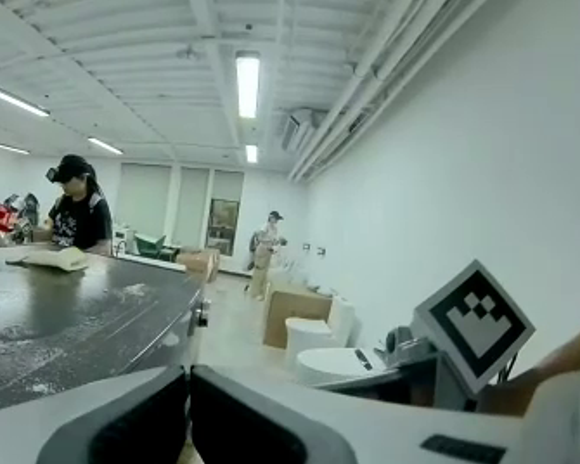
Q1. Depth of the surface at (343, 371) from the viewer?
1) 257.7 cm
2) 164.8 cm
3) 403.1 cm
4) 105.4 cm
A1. 2)

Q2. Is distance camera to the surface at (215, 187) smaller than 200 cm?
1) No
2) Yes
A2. 1)

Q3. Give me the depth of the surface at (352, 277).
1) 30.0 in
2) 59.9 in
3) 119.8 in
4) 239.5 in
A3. 3)

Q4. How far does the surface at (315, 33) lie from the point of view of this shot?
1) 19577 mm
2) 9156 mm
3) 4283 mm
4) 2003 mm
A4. 4)

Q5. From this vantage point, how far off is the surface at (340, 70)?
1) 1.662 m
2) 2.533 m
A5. 2)

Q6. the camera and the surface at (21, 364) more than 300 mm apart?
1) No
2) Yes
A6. 1)

